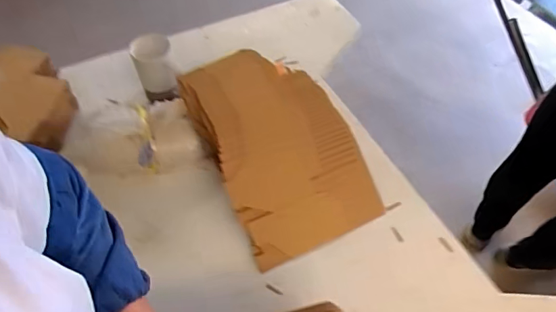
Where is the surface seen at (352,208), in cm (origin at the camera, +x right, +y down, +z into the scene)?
(13.8, 9.8, 80.5)

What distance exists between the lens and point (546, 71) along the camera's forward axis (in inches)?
91.37

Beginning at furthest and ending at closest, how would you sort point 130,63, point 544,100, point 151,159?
point 544,100 > point 130,63 > point 151,159

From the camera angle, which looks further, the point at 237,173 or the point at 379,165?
the point at 379,165

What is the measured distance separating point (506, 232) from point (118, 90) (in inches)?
55.99

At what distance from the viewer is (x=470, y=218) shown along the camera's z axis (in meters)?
1.558

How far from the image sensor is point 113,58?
1061mm

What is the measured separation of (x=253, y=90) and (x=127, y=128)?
25.3cm

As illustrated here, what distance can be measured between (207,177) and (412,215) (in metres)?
0.410

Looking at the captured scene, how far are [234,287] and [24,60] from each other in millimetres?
704

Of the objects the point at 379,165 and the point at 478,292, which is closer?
the point at 478,292

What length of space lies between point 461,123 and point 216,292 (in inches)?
58.70

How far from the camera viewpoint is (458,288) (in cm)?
73.2

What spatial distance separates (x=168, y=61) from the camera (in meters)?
0.888

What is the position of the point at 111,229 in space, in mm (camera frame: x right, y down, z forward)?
(-183, 82, 475)

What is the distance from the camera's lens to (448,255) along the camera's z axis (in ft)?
2.525

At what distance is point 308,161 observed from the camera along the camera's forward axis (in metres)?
0.824

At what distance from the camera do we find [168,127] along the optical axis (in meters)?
0.839

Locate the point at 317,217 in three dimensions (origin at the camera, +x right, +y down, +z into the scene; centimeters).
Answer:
(7.3, 11.4, 79.0)

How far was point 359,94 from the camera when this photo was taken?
201.6 cm

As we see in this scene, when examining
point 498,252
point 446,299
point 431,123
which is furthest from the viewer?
point 431,123

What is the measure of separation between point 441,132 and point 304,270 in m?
1.324

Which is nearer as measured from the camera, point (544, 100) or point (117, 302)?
point (117, 302)
